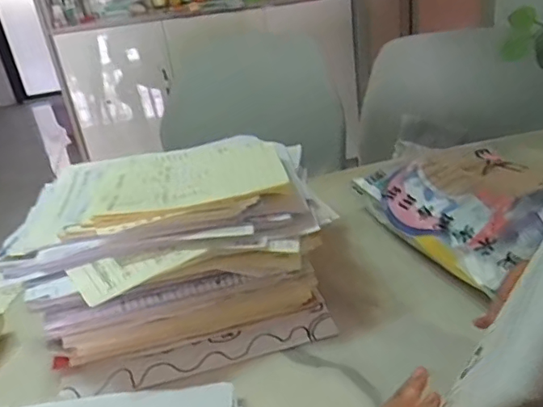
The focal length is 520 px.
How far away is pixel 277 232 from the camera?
1.877ft

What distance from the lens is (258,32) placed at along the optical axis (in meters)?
2.325

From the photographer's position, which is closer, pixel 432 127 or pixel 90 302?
pixel 90 302

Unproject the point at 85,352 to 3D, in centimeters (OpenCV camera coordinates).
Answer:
(-19.9, 16.0, 57.9)

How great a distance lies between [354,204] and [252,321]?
35.1cm

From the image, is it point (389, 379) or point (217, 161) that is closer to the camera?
point (389, 379)

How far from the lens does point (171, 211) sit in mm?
561

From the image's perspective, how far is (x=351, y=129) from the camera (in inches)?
56.74

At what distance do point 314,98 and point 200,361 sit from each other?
104.5 cm

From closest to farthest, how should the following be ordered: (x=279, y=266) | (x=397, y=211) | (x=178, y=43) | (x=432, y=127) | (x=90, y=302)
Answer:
(x=90, y=302) < (x=279, y=266) < (x=397, y=211) < (x=432, y=127) < (x=178, y=43)

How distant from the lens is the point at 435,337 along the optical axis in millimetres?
565

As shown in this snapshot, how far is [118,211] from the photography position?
564 millimetres

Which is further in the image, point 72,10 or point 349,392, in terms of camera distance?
point 72,10

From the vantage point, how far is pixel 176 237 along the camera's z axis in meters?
0.565

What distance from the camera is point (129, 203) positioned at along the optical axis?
0.581m

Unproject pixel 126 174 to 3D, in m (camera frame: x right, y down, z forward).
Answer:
(-0.176, -0.036, 0.655)

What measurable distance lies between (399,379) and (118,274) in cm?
29.9

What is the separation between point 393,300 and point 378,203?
0.560 feet

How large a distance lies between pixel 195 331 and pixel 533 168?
799mm

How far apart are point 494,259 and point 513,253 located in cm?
2.2

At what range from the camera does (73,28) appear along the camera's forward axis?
2233 millimetres

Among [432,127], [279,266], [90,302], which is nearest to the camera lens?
[90,302]

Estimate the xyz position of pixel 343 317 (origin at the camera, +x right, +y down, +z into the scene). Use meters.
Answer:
(0.085, 0.134, 0.609)
